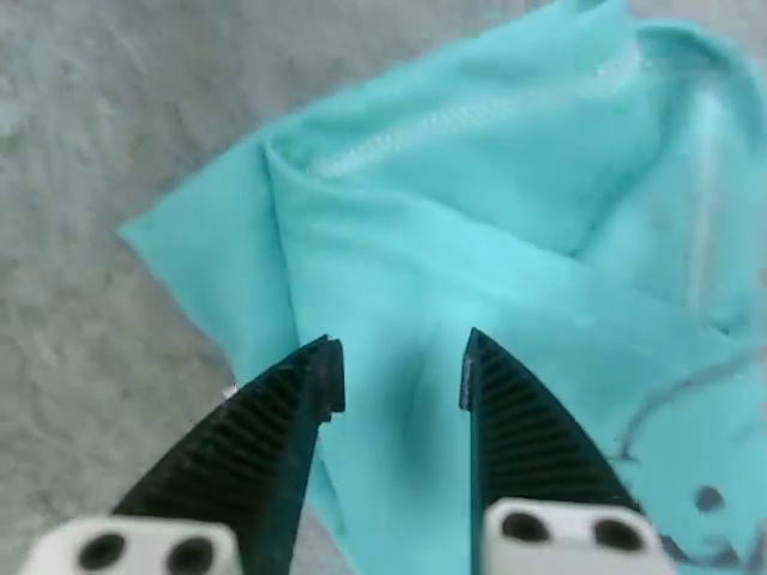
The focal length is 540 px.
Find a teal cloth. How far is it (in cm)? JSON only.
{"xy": [503, 229], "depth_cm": 13.8}
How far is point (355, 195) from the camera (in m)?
0.131
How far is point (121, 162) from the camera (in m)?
0.137
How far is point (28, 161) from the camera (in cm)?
13.6
